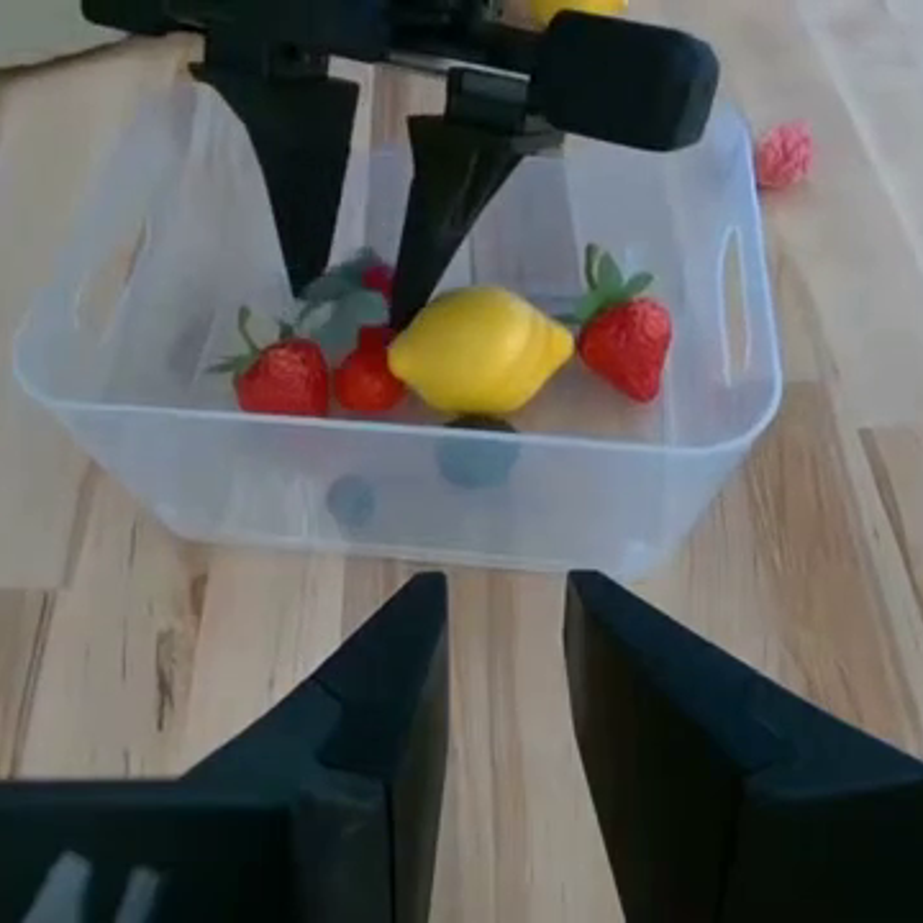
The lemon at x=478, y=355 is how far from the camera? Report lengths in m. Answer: around 0.269 m
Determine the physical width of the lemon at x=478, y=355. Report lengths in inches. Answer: around 1.8 in
